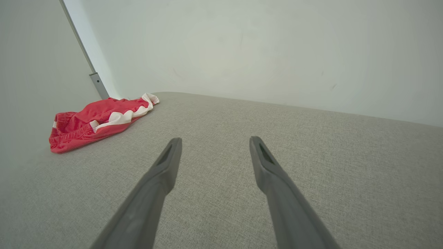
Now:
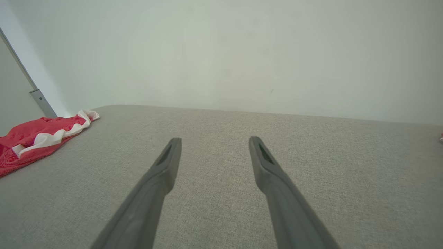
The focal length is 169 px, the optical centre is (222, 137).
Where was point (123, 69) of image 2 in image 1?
[176, 58]
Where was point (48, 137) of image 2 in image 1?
[121, 115]
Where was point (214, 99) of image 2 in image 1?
[265, 92]
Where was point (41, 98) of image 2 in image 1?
[98, 81]
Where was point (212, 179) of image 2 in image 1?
[291, 172]
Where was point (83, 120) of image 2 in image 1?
[147, 103]
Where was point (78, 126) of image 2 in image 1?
[144, 109]
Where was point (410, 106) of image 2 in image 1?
out of view
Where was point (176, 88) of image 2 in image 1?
[227, 78]
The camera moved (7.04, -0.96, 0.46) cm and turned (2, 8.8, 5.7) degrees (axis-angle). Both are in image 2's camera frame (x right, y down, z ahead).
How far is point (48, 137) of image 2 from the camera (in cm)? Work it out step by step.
Match in image 1: (121, 115)
Lens distortion: too large to triangulate
Depth ≈ 31.5 cm
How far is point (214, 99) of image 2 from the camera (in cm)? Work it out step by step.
Match in image 1: (265, 92)
Lens distortion: small
Without the rotation = (265, 92) rotated by (-2, -8.8, -5.7) degrees = (234, 97)
Disparity in x = 234 - 214 = 20 px
Pixels from centre = 234 - 222 = 12 px
Depth = (focal length · move right - pixels from centre · move ahead) / disparity = (169 · 7.04 - 12 · 0.46) / 20 = (1189.76 - 5.52) / 20 = 1184.24 / 20 = 59.2 cm
